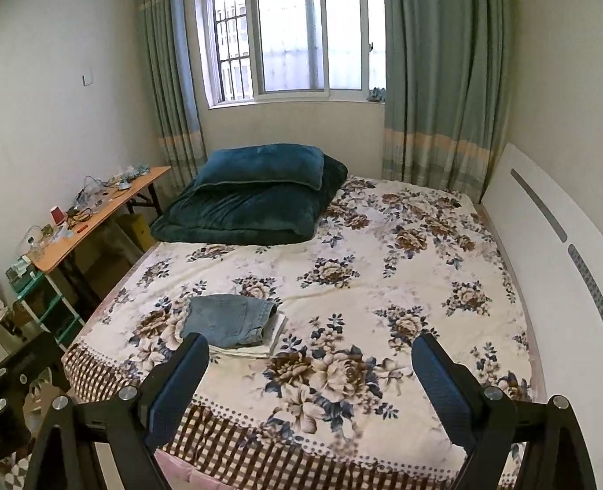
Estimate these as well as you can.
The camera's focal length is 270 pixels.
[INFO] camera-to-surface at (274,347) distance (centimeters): 79.7
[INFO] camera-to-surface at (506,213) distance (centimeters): 117.7
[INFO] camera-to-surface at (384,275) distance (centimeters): 101.9
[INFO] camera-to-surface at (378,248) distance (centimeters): 115.0
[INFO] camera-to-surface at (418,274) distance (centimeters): 100.8
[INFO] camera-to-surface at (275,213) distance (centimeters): 119.2
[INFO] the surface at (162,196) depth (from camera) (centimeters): 234.1
